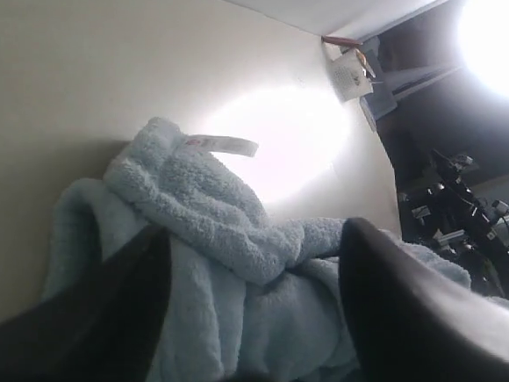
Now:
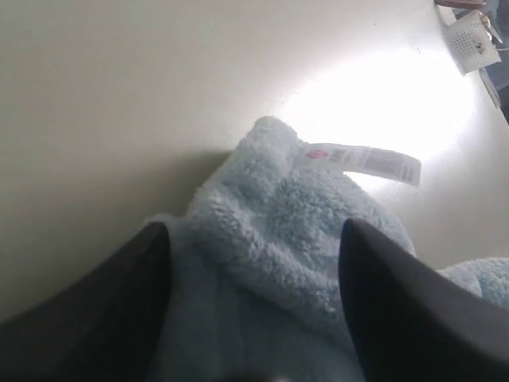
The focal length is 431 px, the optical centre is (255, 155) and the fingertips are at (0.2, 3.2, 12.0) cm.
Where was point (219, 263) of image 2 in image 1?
[131, 201]
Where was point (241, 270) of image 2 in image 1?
[145, 205]
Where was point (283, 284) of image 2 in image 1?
[171, 214]
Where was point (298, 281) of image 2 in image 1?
[181, 213]
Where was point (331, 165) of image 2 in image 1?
[202, 148]
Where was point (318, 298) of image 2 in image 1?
[192, 223]
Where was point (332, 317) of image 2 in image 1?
[200, 234]
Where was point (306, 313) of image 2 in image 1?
[185, 231]
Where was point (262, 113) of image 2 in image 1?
[155, 115]
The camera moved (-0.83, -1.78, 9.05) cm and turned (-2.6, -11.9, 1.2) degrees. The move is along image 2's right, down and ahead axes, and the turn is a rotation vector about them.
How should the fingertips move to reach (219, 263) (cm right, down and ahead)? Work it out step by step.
In image 1: (131, 201)
Lens distortion: small
Corrected for the turn = (131, 201) rotated by (2.6, 11.9, -1.2) degrees = (225, 181)
Disparity in y = 181 - 263 = -82 px
Pixels from centre = 181 - 155 = 26 px
Depth = (focal length * move down - pixels from centre * move ahead) / disparity = (431 * (-1.78) - 26 * 9.05) / (-82) = (-767.18 - 235.3) / (-82) = -1002.48 / (-82) = 12.2 cm
Right of the camera = (x - centre x) * depth / focal length = (219 - 255) * 12.2 / 431 = -1.0 cm
Down from the camera = (y - centre y) * depth / focal length = (263 - 155) * 12.2 / 431 = 3.1 cm
From the fingertips = (right, down, depth) - fingertips = (-1.0, 3.1, 12.2) - (0.2, 3.2, 12.0) = (-1.2, -0.1, 0.2) cm
Between the fingers? yes
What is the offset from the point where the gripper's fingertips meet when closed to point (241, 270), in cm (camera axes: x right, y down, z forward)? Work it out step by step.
In image 1: (145, 205)
Lens distortion: small
Corrected for the turn = (145, 205) rotated by (2.6, 11.9, -1.2) degrees = (238, 185)
Disparity in y = 185 - 270 = -85 px
Pixels from centre = 185 - 155 = 30 px
Depth = (focal length * move down - pixels from centre * move ahead) / disparity = (431 * (-1.78) - 30 * 9.05) / (-85) = (-767.18 - 271.5) / (-85) = -1038.68 / (-85) = 12.2 cm
Right of the camera = (x - centre x) * depth / focal length = (241 - 255) * 12.2 / 431 = -0.4 cm
Down from the camera = (y - centre y) * depth / focal length = (270 - 155) * 12.2 / 431 = 3.3 cm
From the fingertips = (right, down, depth) - fingertips = (-0.4, 3.3, 12.2) - (0.2, 3.2, 12.0) = (-0.6, 0.1, 0.2) cm
Between the fingers? yes
